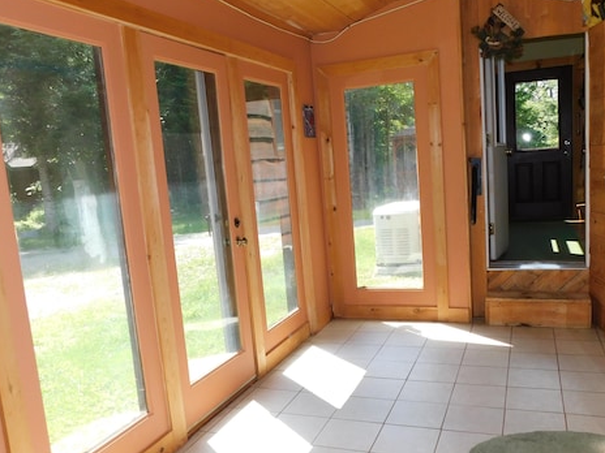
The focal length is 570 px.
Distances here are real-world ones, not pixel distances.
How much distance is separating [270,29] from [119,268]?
223cm

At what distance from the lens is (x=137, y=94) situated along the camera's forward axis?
105 inches

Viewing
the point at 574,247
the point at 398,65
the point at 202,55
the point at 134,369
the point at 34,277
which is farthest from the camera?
the point at 574,247

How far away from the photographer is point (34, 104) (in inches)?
86.9

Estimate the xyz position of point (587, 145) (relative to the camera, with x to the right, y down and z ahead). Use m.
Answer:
(2.07, -0.59, 4.12)

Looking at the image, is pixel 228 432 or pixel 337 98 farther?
pixel 337 98

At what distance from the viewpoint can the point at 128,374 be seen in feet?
8.44

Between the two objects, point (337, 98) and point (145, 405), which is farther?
point (337, 98)

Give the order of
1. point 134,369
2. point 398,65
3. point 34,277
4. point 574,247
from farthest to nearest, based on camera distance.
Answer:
point 574,247 > point 398,65 > point 134,369 > point 34,277

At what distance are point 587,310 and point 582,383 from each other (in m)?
1.05

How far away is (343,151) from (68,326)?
114 inches

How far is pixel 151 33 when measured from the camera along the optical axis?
2.79 m

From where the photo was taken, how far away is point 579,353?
3.60 m

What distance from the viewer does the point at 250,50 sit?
12.0ft

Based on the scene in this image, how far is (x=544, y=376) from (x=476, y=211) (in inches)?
58.9

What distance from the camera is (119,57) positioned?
102 inches

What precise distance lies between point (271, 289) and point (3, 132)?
222 cm

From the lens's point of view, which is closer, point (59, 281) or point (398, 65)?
point (59, 281)

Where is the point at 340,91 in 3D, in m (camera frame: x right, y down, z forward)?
(0.31, -1.08, 4.61)

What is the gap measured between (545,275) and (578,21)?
183 cm

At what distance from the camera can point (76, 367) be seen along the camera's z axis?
232cm

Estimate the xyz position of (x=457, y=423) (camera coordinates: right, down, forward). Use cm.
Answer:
(79, 100, 282)

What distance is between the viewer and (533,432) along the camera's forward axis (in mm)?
2646
